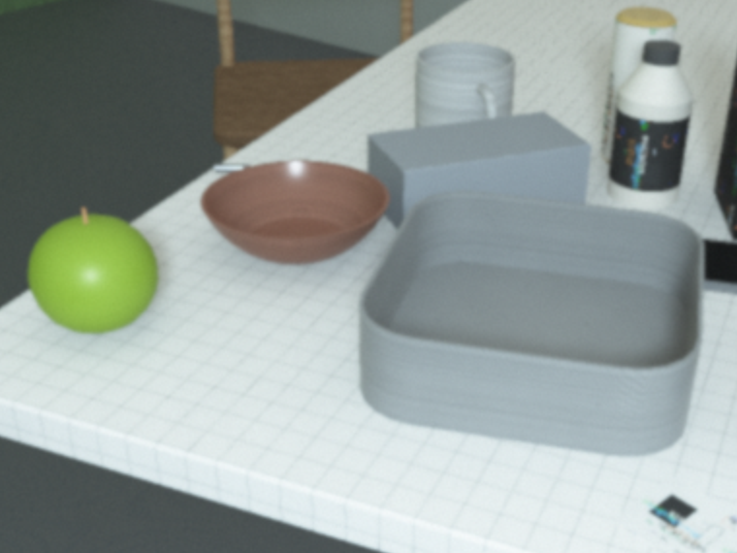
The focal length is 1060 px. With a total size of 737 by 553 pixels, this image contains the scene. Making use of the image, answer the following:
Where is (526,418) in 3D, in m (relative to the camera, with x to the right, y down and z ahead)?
(0.089, 0.080, 0.592)

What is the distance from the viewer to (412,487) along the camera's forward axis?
0.568 meters

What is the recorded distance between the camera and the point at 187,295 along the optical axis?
75.2cm

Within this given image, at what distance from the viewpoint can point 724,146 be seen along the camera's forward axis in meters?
0.869

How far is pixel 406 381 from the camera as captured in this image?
0.603 meters

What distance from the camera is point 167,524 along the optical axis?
1.716 meters

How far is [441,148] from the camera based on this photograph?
0.840 meters

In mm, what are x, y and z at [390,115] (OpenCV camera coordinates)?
(23, -160, 1063)

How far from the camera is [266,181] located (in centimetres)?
85.2

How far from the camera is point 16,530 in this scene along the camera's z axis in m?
1.713

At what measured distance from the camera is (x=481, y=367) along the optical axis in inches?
22.99

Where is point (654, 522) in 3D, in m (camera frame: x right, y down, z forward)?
(0.149, 0.129, 0.538)
